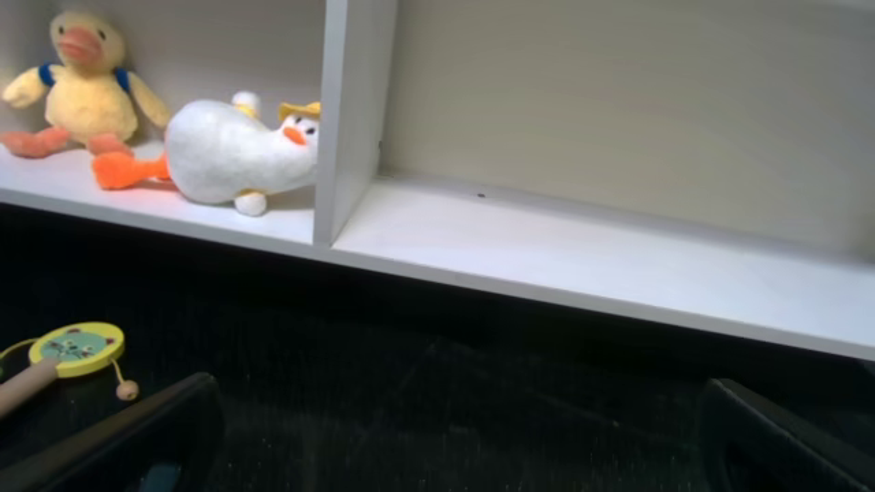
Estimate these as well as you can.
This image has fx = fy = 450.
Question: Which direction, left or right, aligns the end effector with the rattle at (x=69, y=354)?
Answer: left

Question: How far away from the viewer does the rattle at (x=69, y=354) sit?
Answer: 11.3 inches

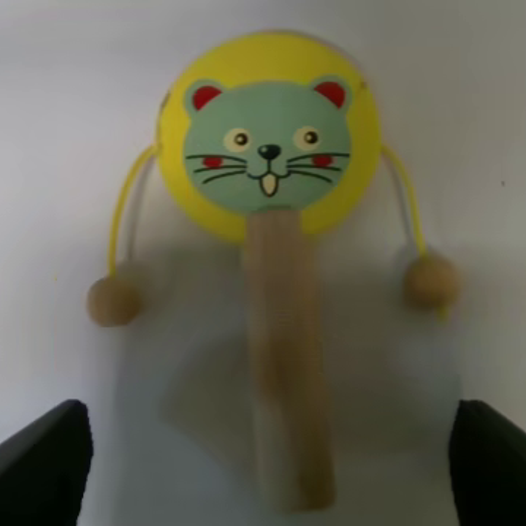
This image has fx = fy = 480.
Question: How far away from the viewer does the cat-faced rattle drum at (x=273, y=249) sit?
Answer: 4.3 inches

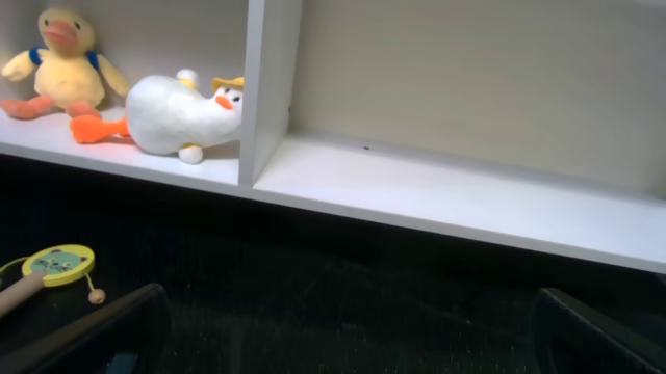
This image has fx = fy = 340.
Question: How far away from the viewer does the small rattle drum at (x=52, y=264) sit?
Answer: 11.5 inches

